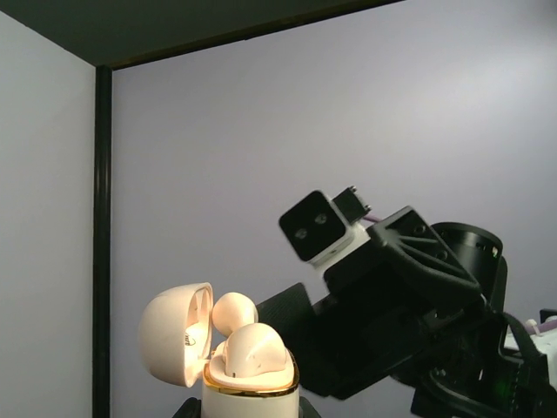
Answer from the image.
What's the distance to point (430, 289) from the camera position (millimetres)? Answer: 194 mm
What's the distance to point (361, 345) from the camera position (millimetres)? Answer: 222 mm
What's the distance to point (262, 205) from the camera position (millimetres)? Answer: 771 mm
What's the distance to point (86, 70) from the camera position (millimetres)? Answer: 865 mm
What's the distance to point (54, 347) from the camera position (millimetres)? Answer: 734 mm
What's the distance to point (356, 212) from the camera position (millimetres)? Answer: 267 mm
Find the distance between point (241, 121) and the camera. Measure in millimetres. Answer: 802 mm
